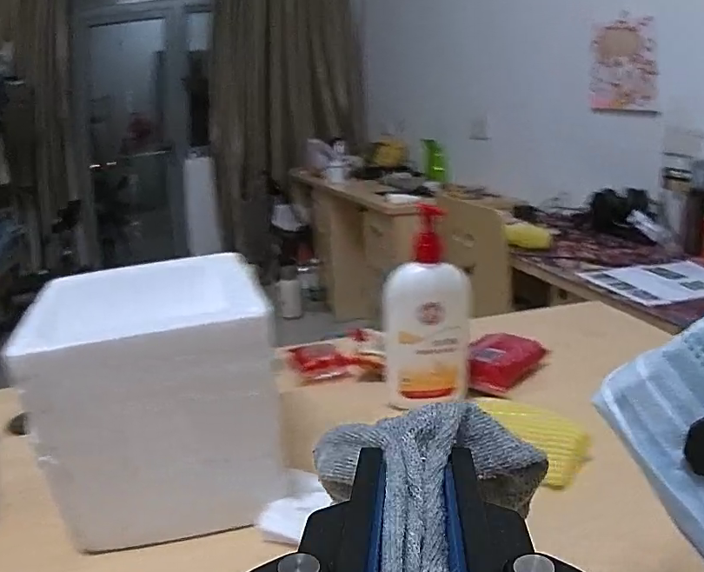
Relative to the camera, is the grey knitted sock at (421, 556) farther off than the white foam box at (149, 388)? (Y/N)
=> N.
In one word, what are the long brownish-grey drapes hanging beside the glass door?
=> Curtains
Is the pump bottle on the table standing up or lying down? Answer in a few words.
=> Standing upright
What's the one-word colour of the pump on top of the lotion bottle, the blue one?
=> Red
